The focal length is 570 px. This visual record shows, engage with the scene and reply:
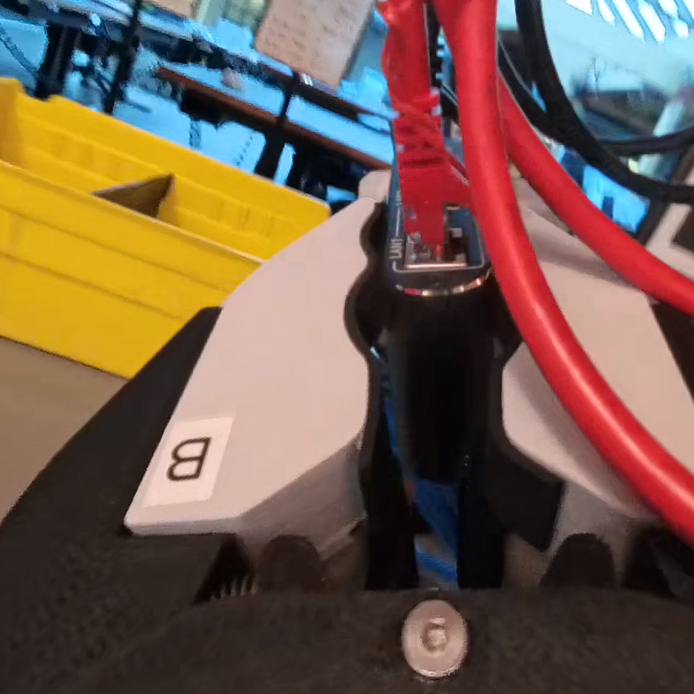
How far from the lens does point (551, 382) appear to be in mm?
70

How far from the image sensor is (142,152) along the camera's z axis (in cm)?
50.2

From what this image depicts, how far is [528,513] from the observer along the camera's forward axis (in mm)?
74

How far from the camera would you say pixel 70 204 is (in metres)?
0.316

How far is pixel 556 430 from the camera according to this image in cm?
7.2

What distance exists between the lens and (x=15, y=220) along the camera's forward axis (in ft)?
1.064

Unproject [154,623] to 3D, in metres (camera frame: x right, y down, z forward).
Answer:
(-0.017, 0.025, 0.063)

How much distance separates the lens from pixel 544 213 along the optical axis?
0.119 m

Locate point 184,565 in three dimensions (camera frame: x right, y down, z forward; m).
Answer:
(-0.016, 0.021, 0.067)

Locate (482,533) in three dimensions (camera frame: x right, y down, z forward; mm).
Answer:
(28, 35, 116)

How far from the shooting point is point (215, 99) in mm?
1757

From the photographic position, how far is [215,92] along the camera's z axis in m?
1.668
